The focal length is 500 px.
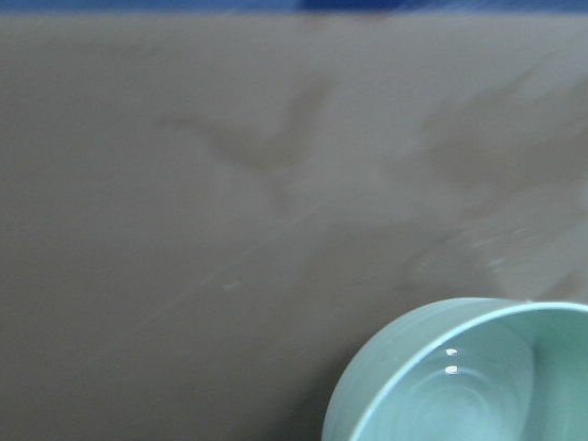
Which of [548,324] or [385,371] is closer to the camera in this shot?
[385,371]

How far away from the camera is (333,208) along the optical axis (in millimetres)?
176

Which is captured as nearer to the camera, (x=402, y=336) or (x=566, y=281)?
(x=402, y=336)

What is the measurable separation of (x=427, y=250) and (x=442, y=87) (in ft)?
0.19

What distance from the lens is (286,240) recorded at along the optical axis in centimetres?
17.5

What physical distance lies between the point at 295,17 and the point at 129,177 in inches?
3.08

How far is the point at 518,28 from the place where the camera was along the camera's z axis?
0.576 feet

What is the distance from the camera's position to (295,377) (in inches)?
7.09

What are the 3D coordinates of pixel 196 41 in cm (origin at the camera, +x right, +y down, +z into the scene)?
(-3.3, -6.0, 16.5)

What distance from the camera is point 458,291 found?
0.18 m

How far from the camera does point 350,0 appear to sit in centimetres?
16.9

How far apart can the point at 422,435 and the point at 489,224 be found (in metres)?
0.08

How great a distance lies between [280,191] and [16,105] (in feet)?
0.30

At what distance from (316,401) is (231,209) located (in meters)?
0.08

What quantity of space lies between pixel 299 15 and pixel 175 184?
2.82 inches

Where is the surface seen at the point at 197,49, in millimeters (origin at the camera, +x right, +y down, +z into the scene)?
(-32, -57, 166)

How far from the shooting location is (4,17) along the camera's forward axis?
0.16 metres

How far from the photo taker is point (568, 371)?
17.9cm

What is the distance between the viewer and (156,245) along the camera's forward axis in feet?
0.56

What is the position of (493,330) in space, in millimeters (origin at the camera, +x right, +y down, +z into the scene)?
(73, 40, 182)

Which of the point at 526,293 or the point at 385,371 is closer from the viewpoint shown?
the point at 385,371
